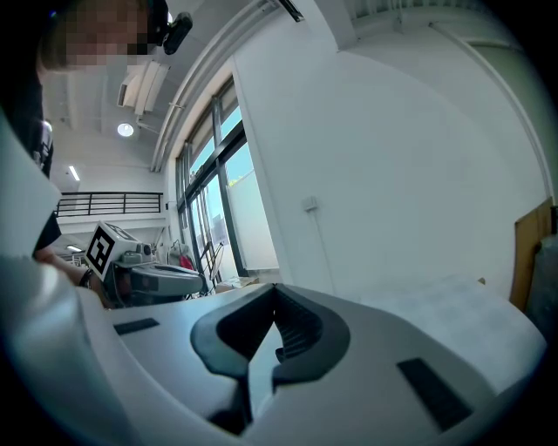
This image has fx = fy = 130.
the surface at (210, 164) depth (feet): 6.6
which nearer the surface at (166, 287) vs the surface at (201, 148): surface at (166, 287)
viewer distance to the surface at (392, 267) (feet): 1.8
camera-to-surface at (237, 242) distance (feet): 5.9
